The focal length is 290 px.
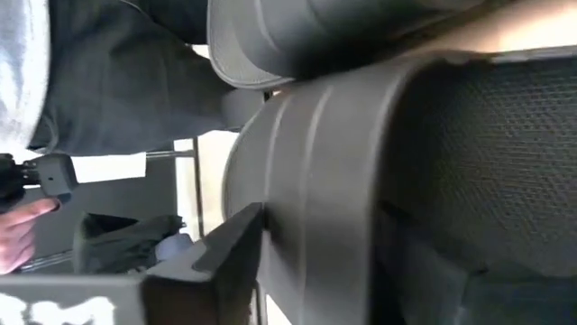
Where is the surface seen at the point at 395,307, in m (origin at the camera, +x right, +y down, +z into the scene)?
(0.031, 0.042, 0.084)

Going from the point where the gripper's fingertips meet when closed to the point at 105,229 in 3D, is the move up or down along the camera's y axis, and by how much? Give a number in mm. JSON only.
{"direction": "down", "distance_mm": 222}

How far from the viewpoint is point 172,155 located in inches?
79.75

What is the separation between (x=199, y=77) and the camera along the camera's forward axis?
474 millimetres

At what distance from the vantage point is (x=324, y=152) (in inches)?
3.28

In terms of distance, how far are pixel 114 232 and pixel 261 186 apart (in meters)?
1.15

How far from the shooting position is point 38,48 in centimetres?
33.1

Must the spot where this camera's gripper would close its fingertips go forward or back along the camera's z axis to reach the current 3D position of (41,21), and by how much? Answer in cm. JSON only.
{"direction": "forward", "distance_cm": 21.4}

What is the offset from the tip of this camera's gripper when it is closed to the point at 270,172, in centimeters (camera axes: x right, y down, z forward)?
(-1.8, -1.5, 0.1)

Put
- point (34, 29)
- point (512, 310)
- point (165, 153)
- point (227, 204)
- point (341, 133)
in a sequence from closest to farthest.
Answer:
point (512, 310)
point (341, 133)
point (227, 204)
point (34, 29)
point (165, 153)

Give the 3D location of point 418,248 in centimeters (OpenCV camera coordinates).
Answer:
(3.3, 2.2, 7.4)

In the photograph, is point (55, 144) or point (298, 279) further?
point (55, 144)

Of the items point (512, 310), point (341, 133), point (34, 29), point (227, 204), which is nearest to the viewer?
point (512, 310)

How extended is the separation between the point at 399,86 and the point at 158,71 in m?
0.44

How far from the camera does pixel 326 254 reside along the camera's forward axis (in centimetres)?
8.1

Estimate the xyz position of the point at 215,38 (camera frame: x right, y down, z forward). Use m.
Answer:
(-0.043, -0.072, 0.167)

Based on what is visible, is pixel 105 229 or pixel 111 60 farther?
pixel 105 229

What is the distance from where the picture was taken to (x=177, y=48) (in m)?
0.45

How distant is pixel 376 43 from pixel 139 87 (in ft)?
1.34

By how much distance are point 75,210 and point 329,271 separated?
2.09 meters

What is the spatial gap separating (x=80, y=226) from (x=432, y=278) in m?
1.24

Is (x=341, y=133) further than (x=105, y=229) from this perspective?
No

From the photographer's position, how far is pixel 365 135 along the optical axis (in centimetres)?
7.1

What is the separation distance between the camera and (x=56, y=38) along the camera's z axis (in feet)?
1.11

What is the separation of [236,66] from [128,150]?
0.39 meters

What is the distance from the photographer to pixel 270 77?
14.1 centimetres

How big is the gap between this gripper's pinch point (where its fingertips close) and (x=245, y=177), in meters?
0.04
